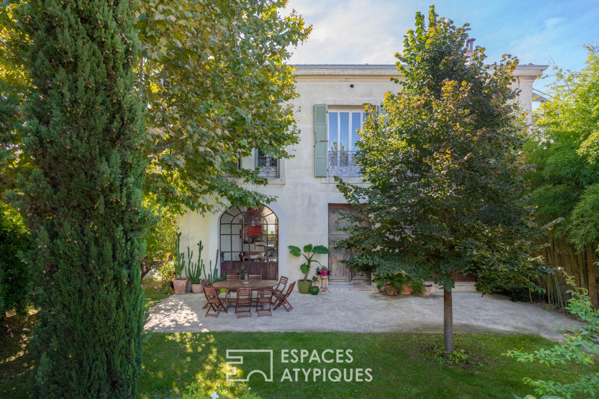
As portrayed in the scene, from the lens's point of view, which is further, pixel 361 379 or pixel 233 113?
pixel 233 113

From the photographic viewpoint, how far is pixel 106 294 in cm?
283

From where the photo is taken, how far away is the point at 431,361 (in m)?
4.92

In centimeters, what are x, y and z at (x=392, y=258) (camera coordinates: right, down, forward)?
(155, 98, 484)

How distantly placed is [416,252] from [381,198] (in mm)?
1097

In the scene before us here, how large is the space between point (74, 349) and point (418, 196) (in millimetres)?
4512

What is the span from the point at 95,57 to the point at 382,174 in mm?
4129

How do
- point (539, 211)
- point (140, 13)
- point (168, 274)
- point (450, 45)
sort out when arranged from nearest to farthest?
point (140, 13) < point (450, 45) < point (539, 211) < point (168, 274)

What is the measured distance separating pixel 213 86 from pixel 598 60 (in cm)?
752

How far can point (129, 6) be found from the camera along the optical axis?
10.5 feet

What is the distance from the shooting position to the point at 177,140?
4.85 metres

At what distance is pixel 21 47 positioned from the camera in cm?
306

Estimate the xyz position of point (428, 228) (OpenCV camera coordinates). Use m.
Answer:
(2.02, 0.46, 4.57)

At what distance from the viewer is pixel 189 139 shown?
449 centimetres

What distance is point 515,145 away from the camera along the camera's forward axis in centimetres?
459

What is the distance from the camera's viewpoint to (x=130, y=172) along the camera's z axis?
2996mm

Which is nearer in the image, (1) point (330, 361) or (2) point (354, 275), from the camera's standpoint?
(1) point (330, 361)

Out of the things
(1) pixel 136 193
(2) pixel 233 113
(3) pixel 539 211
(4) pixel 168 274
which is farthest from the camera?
(4) pixel 168 274

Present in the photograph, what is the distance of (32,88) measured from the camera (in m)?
2.77

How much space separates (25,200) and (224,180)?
3.74 metres

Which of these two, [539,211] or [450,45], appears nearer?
[450,45]

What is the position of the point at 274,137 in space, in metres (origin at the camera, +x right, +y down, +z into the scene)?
(-0.58, -1.41, 6.62)

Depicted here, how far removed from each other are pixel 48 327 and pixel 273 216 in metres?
8.29
